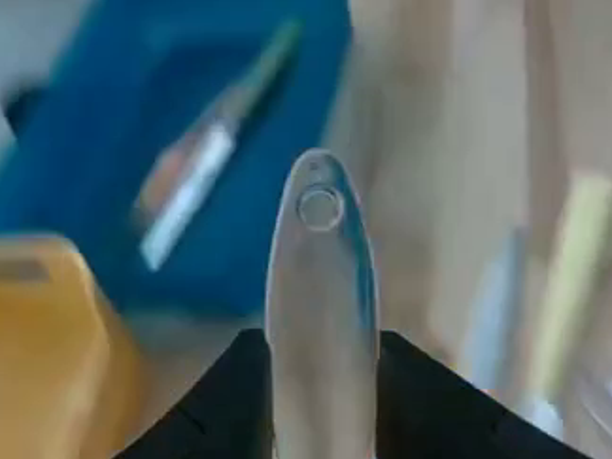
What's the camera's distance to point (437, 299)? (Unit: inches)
11.9

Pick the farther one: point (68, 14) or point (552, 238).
point (68, 14)

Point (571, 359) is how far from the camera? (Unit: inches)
10.5

